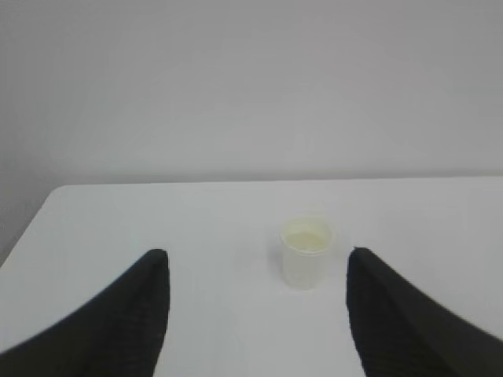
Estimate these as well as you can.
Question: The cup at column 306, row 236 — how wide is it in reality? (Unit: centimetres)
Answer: approx. 5.8 centimetres

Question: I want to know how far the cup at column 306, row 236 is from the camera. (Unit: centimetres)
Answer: approx. 53.8 centimetres

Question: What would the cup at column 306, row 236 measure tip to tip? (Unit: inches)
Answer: approx. 3.9 inches

